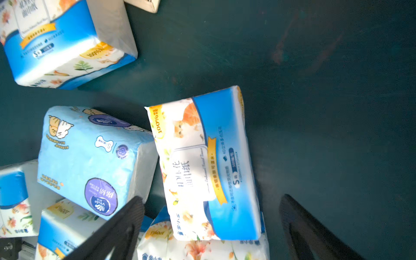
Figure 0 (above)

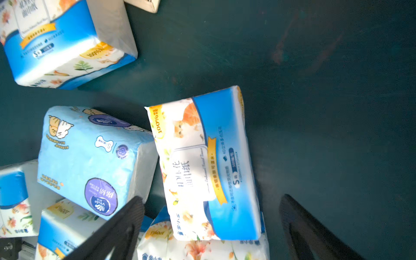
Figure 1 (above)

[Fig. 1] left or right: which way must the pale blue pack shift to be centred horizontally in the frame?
right

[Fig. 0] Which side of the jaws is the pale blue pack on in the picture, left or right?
left

